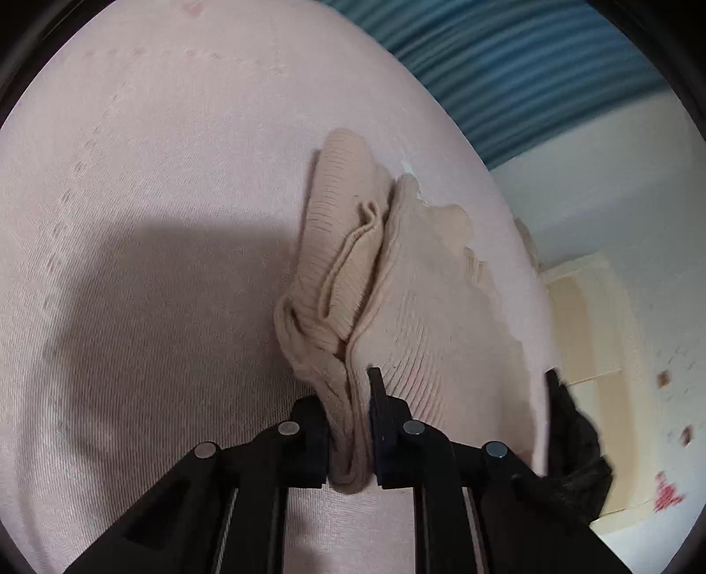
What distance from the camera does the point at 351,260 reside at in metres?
0.138

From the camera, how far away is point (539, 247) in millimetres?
1787

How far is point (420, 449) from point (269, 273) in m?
0.097

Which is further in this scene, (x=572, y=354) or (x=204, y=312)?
(x=572, y=354)

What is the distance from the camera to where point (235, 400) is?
93 mm

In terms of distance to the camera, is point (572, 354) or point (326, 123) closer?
point (326, 123)

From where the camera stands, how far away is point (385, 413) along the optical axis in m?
0.088

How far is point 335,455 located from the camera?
0.090m

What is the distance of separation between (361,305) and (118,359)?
110 millimetres

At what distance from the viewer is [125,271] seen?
0.076m

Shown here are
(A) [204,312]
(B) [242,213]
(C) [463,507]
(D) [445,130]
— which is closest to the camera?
(C) [463,507]

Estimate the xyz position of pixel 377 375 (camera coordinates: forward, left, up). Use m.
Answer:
(0.112, -0.012, -0.030)

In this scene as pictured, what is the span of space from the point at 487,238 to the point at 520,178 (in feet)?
5.695

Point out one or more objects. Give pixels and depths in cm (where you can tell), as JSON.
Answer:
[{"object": "blue curtain", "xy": [521, 66]}, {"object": "beige ribbed knit garment", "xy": [397, 282]}, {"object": "pink bedspread", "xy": [154, 198], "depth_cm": 8.9}]

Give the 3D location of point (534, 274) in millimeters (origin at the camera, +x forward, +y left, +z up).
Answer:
(1137, -940, 159)

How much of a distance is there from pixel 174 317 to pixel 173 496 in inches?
2.53

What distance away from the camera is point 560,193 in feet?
5.077

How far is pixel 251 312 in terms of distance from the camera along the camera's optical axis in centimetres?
11.1
